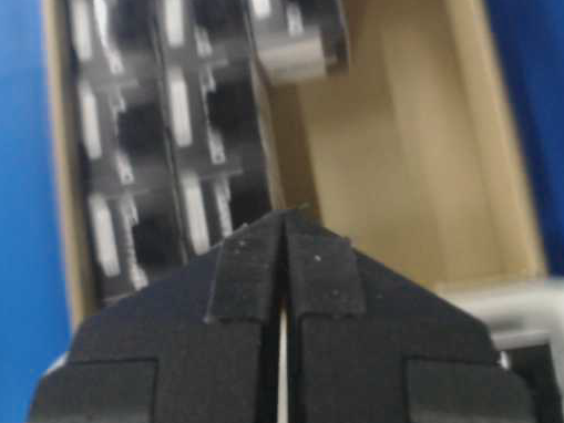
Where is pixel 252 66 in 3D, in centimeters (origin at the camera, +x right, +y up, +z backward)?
(-1.6, 7.5, -37.7)

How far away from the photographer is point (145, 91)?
378 mm

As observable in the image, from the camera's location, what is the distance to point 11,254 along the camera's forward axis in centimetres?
42.5

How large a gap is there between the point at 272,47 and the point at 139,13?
0.075m

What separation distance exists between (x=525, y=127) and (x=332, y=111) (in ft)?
0.351

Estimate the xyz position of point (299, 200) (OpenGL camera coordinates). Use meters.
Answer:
(0.010, 0.006, -0.414)

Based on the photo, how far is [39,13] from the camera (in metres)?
0.450

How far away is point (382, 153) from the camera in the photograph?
0.414m

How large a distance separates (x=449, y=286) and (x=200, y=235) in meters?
0.137

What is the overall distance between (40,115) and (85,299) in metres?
0.138

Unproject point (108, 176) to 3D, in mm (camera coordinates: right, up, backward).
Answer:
(-90, 18, -373)

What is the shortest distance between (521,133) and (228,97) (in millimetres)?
163

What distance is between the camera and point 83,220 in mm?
371

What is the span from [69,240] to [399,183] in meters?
0.183

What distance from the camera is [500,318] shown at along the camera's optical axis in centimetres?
36.9

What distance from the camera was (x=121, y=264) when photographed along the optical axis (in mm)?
365

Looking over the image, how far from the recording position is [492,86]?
13.75 inches

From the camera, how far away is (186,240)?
36.3 centimetres
